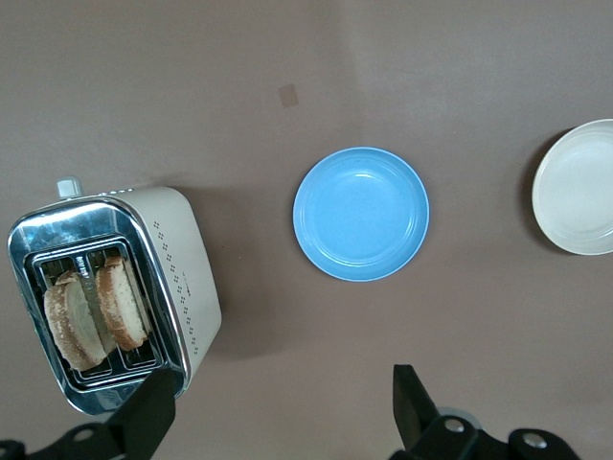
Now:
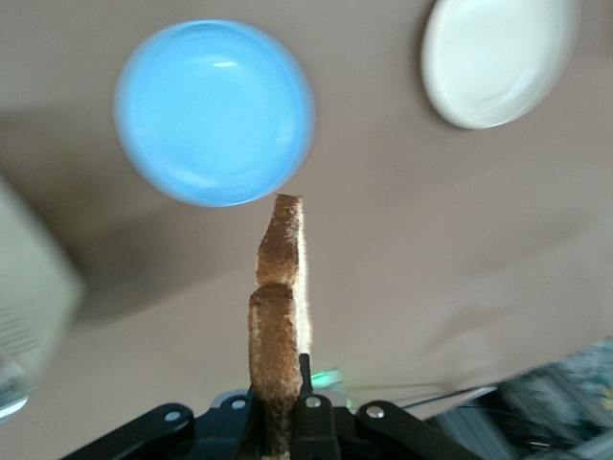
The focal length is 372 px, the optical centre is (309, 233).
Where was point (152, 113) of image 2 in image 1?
[314, 203]
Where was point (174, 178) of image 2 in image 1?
[317, 252]
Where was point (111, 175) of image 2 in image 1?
[272, 242]
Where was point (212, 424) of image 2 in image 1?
on the gripper
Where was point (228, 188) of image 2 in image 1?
[354, 267]
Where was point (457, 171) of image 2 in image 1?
[556, 289]
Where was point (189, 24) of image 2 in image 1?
[355, 149]
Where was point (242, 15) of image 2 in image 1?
[391, 146]
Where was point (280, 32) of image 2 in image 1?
[416, 160]
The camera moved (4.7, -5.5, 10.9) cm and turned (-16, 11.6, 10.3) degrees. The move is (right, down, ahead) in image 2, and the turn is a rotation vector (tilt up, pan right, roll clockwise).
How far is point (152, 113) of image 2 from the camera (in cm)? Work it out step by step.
Match in image 1: (314, 203)
Lens distortion: small
Corrected for the turn = (314, 203) rotated by (16, -11.6, -10.3) degrees = (220, 98)
Disparity in x = 220 - 152 = 68 px
Pixels from centre = 220 - 309 = -89 px
Depth = (focal length * move right - pixels from centre * move ahead) / disparity = (372 * 4.7 - (-89) * 10.9) / 68 = (1748.4 - (-970.1)) / 68 = 2718.5 / 68 = 40.0 cm
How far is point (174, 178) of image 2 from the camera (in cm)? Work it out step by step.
Match in image 1: (317, 252)
Lens distortion: small
Corrected for the turn = (317, 252) rotated by (16, -11.6, -10.3) degrees = (234, 151)
Disparity in x = 234 - 174 = 60 px
Pixels from centre = 234 - 309 = -75 px
Depth = (focal length * move right - pixels from centre * move ahead) / disparity = (372 * 4.7 - (-75) * 10.9) / 60 = (1748.4 - (-817.5)) / 60 = 2565.9 / 60 = 42.8 cm
